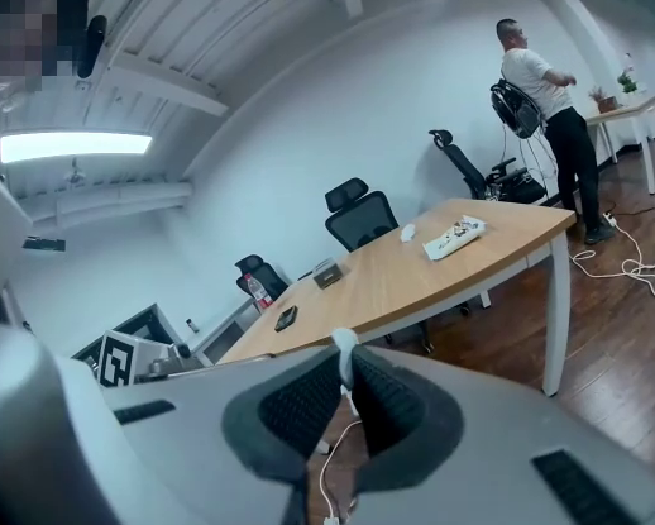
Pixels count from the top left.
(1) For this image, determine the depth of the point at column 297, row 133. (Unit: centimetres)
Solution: about 173.0 centimetres
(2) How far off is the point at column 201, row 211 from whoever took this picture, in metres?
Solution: about 2.355 metres
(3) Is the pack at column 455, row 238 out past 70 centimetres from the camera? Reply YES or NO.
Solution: NO
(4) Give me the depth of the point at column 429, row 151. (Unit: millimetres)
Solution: about 1486 millimetres
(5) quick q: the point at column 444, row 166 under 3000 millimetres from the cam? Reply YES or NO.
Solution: YES
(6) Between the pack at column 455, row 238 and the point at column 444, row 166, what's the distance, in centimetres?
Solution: about 157.5 centimetres
